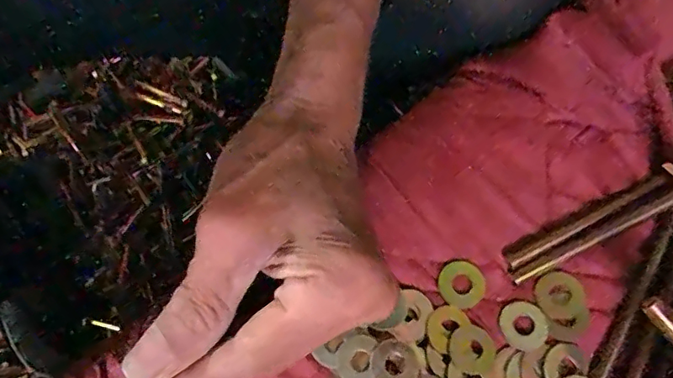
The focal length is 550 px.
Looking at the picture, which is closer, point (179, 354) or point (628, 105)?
point (179, 354)

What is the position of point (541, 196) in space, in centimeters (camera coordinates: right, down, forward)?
(11.2, 0.4, 29.9)

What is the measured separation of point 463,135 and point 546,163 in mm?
47

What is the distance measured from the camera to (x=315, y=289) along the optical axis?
183mm

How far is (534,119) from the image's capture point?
0.307 metres

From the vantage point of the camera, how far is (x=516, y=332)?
0.283 m

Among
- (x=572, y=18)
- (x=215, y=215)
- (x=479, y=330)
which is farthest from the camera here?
(x=572, y=18)

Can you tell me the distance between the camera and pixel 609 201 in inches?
11.60

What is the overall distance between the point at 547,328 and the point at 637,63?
0.512 ft

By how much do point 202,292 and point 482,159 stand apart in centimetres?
18.2

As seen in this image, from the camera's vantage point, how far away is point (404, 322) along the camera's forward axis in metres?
0.285

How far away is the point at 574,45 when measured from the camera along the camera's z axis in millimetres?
313

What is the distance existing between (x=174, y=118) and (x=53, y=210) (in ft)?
0.606

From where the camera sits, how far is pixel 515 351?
28.1 centimetres

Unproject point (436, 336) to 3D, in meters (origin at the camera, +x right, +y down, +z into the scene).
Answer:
(0.051, 0.076, 0.281)

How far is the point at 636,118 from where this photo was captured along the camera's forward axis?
0.997ft

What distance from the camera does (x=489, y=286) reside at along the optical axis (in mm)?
290

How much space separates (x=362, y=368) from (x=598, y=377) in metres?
0.119

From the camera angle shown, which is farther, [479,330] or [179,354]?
[479,330]

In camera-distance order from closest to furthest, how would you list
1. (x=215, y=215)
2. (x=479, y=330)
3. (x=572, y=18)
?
(x=215, y=215) < (x=479, y=330) < (x=572, y=18)

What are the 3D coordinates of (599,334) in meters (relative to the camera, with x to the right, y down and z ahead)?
(0.135, 0.075, 0.280)

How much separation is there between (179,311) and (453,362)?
149 millimetres

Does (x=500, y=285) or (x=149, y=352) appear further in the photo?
(x=500, y=285)
